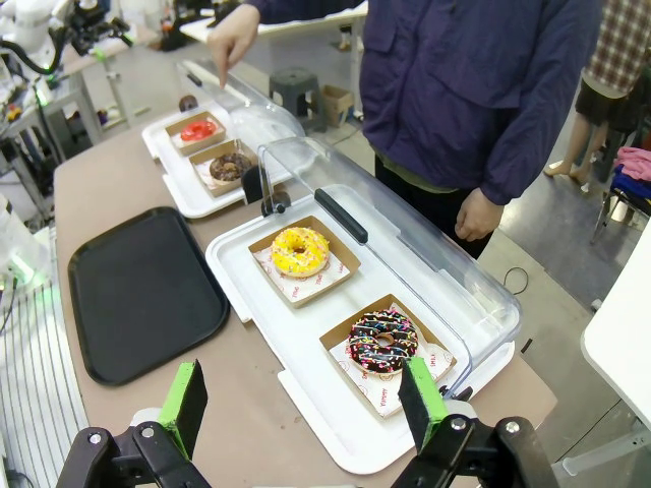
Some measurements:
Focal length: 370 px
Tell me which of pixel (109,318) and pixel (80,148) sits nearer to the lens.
Pixel (109,318) is the nearer one.
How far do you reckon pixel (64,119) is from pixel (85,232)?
Straight line: 220 cm.
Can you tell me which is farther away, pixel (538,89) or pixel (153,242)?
Pixel (153,242) is the more distant one.
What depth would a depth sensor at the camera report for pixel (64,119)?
211 cm from the camera.
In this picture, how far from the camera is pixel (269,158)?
Depth: 61 cm.
